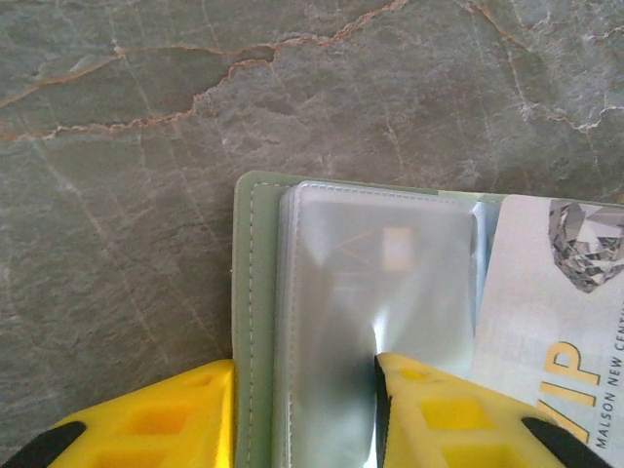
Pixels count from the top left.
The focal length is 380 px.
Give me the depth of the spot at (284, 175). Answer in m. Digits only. 0.10
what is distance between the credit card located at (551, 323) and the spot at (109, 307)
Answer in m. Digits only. 0.11
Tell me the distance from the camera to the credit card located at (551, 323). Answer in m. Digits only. 0.10
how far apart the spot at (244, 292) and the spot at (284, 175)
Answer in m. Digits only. 0.03
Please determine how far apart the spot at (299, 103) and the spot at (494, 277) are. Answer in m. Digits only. 0.07
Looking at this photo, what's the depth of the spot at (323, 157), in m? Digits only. 0.10
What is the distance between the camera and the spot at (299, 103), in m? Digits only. 0.10
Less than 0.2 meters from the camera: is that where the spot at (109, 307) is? Yes.
